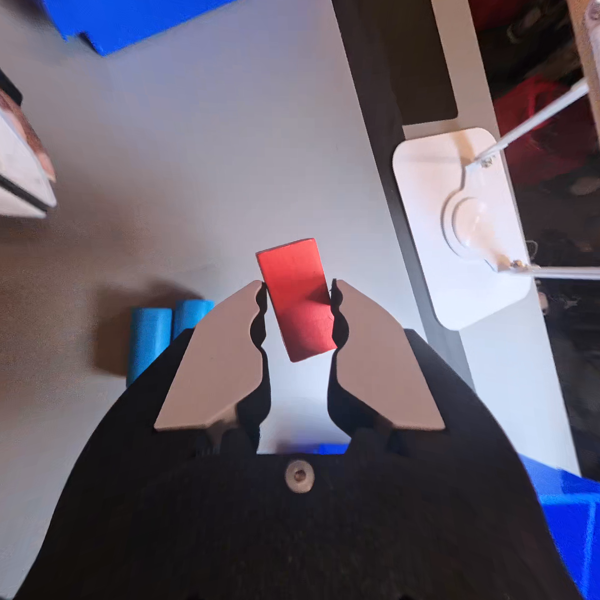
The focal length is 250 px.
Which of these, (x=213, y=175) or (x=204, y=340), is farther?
(x=213, y=175)

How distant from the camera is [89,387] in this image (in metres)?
0.198

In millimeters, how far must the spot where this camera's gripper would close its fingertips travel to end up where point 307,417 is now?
163

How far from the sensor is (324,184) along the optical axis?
0.259m

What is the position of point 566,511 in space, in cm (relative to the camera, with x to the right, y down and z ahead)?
(28.3, 22.4, 26.7)

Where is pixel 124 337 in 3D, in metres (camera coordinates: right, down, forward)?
(-0.144, 0.030, 0.206)

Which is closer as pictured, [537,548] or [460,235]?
[537,548]

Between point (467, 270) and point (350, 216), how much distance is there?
0.164m

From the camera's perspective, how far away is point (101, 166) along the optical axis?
0.204m

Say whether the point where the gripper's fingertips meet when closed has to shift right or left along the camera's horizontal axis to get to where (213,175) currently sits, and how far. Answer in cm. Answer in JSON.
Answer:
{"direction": "left", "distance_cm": 7.8}

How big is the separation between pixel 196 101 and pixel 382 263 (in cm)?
23.5

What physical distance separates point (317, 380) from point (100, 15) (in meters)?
0.332

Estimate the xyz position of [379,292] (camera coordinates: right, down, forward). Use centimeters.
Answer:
(8.7, -0.9, 27.6)

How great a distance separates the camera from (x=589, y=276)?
0.222 m

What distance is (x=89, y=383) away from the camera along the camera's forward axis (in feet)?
0.650

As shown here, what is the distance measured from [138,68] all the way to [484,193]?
384mm

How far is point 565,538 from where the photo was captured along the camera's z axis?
0.264m

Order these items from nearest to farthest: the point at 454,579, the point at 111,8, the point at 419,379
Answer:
the point at 454,579, the point at 419,379, the point at 111,8

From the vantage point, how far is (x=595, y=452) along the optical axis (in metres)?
1.498

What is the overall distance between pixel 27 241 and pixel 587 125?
188.4 cm

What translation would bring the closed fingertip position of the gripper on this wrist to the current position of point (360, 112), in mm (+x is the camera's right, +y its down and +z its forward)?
(66, -195, 129)

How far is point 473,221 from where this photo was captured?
302 mm

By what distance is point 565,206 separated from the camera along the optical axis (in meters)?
1.478

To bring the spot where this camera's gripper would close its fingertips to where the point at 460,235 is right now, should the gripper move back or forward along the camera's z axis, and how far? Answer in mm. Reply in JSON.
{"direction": "forward", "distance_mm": 151}

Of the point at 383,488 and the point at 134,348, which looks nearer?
the point at 383,488

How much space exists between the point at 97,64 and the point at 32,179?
0.514ft

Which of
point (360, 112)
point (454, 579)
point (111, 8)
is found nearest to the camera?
point (454, 579)
